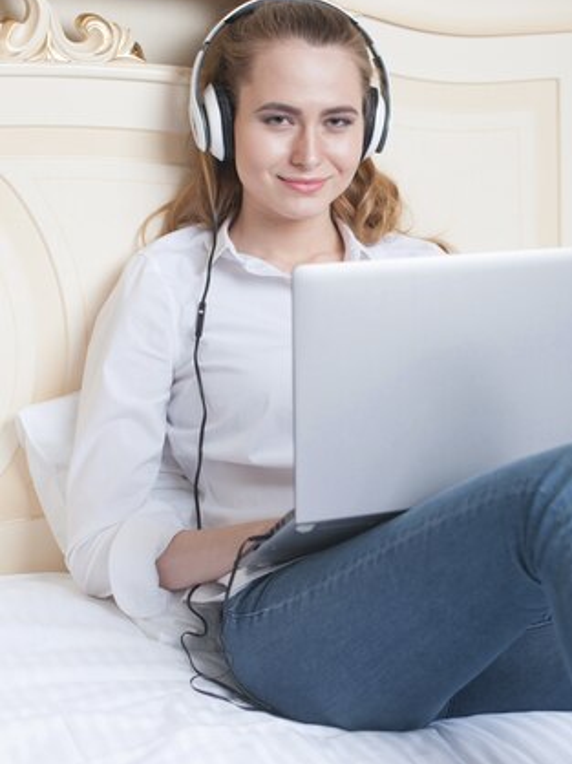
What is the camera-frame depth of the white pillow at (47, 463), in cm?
146.1
